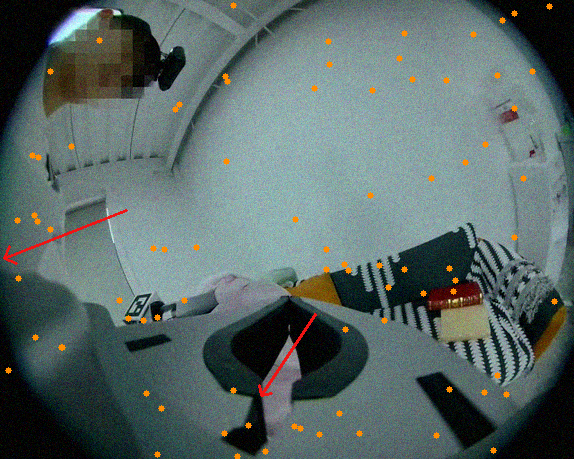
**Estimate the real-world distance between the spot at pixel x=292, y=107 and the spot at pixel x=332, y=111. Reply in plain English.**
Estimated: 28.8 cm.

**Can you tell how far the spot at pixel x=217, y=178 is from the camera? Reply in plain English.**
126.9 cm.

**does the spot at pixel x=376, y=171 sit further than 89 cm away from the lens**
no

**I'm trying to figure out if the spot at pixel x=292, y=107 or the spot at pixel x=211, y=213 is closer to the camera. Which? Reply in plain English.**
The spot at pixel x=292, y=107 is in front.

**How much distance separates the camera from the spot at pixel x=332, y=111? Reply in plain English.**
Roughly 64.1 cm.

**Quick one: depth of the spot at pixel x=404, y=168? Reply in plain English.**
It's roughly 54.7 cm from the lens.

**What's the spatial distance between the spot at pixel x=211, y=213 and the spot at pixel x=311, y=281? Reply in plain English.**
The distance is about 131.6 cm.

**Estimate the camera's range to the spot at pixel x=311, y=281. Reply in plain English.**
84.9 cm, roughly.

